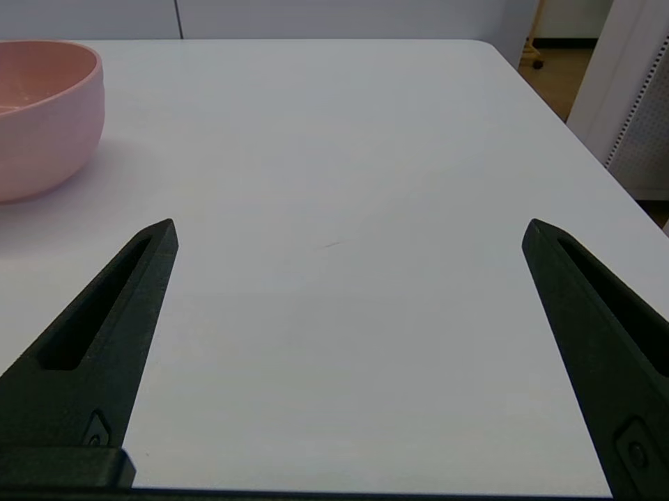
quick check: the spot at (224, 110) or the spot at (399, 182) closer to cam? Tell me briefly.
Looks like the spot at (399, 182).
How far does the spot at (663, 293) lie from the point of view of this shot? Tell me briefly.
Around 28.7 cm.
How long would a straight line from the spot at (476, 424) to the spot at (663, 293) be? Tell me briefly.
~16.1 cm
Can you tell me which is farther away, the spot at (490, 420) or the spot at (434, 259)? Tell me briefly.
It would be the spot at (434, 259).
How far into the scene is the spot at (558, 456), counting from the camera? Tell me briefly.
It's 20.9 cm away.
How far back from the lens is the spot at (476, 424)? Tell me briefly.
Looks like 21.8 cm.
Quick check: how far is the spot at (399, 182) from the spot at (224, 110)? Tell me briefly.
Looks like 20.9 cm.
